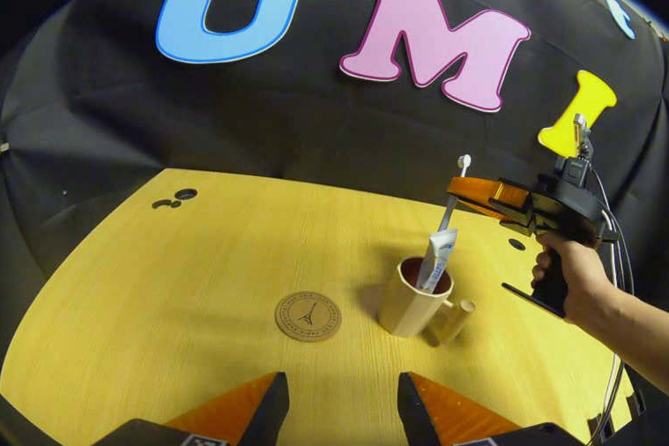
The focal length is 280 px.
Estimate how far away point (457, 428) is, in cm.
8.4
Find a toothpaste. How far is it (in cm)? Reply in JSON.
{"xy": [437, 259], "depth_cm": 28.7}
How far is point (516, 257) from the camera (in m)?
0.572
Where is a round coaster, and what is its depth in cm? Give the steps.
Position in the image: (308, 315)
Opposite edges: (275, 316), (341, 316)
Span in pixels = 341 - 275 = 66 px
Real span: about 8.6 cm
Depth = focal length * real span / span in pixels = 280 * 8.6 / 66 = 36.5 cm
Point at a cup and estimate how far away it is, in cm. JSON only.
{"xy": [413, 300], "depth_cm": 30.7}
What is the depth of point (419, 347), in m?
0.344
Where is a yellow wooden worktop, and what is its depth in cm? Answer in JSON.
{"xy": [182, 300], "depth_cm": 32.1}
